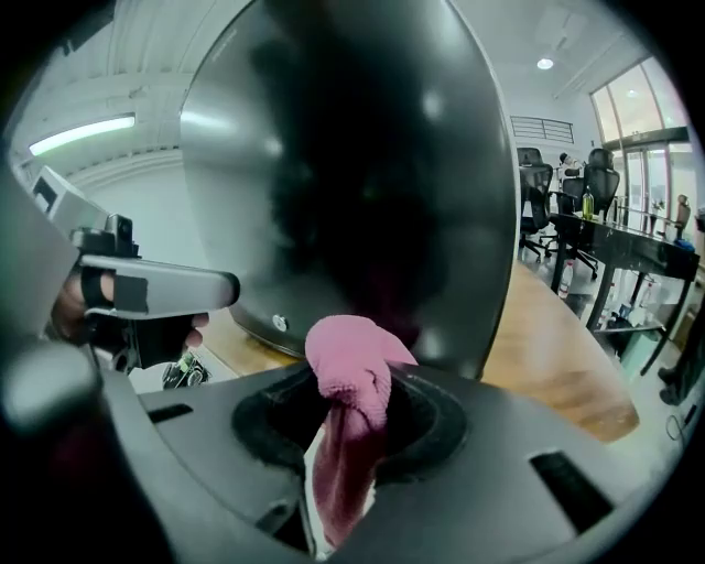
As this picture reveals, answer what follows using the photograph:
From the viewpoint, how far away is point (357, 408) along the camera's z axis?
6.8cm
